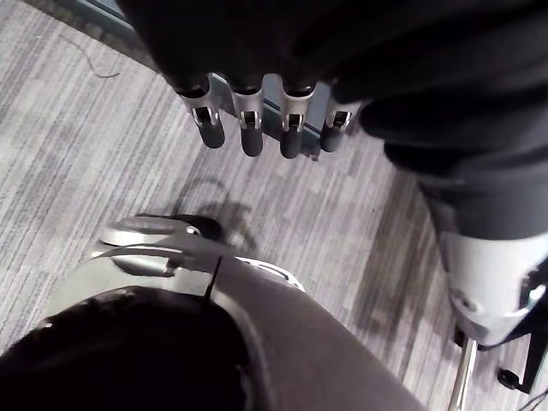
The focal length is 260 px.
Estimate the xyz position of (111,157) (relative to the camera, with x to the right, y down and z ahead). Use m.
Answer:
(-0.342, -0.113, 0.523)

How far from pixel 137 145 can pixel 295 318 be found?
554mm

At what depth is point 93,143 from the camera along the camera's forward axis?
514 millimetres

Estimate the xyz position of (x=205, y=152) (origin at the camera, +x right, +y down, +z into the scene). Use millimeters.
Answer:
(-169, -135, 579)

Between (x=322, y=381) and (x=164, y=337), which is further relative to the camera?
(x=164, y=337)

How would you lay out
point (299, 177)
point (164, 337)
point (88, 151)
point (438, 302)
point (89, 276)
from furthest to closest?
point (438, 302)
point (299, 177)
point (88, 151)
point (89, 276)
point (164, 337)

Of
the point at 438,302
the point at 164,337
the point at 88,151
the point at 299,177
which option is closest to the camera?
the point at 164,337

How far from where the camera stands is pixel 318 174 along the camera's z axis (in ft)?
2.162

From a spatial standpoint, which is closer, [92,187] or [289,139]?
[289,139]

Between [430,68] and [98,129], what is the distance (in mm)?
624

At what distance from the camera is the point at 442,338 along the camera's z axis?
0.783 m

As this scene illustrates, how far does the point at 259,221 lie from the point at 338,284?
0.268 meters

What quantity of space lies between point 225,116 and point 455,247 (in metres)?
0.585

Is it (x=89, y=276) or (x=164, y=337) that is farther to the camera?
(x=89, y=276)

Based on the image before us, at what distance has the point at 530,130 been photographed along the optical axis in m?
0.052

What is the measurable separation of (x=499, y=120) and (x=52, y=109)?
2.214 feet

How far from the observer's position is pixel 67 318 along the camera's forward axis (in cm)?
12.5

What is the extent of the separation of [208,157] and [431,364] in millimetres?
856

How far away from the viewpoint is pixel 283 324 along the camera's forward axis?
10.8cm

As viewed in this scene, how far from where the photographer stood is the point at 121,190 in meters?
0.528

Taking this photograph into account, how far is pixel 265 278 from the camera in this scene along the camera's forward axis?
14.3 cm

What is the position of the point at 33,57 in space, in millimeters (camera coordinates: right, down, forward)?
(-467, -292, 481)

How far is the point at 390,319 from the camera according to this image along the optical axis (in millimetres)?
723
